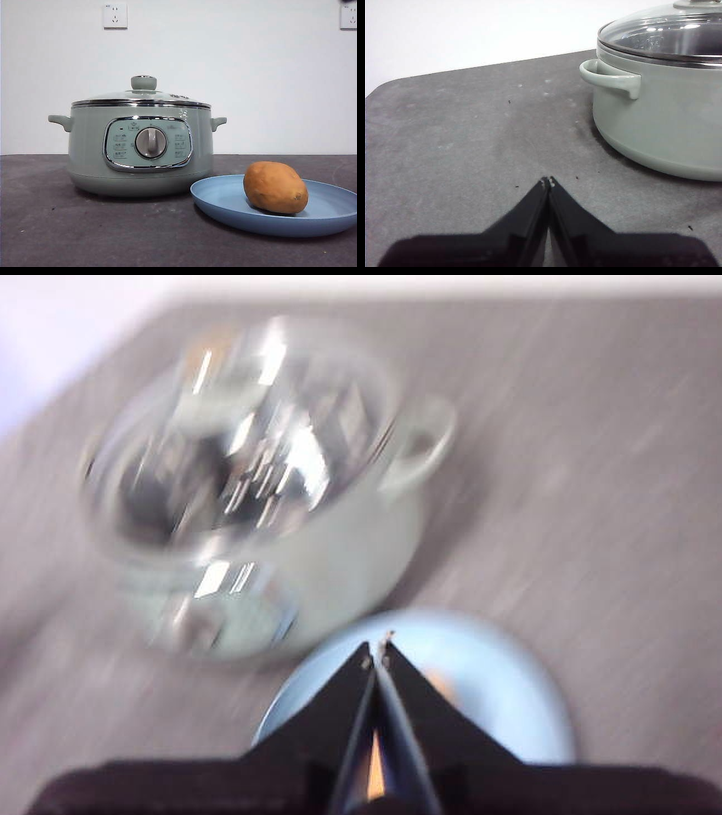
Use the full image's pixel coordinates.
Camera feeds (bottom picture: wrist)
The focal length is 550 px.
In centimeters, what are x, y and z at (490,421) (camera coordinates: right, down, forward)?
(13.6, -13.0, 57.3)

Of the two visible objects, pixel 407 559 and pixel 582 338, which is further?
pixel 582 338

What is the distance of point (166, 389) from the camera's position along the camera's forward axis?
468 millimetres

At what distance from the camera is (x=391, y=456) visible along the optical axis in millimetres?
371

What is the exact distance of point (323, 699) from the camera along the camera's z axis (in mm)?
99

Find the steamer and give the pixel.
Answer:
(271, 492)

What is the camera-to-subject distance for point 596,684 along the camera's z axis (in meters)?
0.360

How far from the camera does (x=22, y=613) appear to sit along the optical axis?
1.783 ft

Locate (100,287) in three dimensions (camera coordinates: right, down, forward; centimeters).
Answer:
(-43.2, -42.8, 92.9)

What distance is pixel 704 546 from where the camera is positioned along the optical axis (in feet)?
1.335

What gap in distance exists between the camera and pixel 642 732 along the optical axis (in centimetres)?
33.3

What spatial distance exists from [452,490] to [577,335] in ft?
0.906

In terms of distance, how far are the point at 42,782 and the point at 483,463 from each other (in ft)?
1.491

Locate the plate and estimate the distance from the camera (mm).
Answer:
[501, 685], 369 mm

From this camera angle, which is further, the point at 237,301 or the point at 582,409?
the point at 237,301

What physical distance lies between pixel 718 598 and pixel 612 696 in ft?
0.360

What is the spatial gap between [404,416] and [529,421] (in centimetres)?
21.9

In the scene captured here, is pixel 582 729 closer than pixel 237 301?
Yes

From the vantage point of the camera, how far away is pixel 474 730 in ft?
0.291
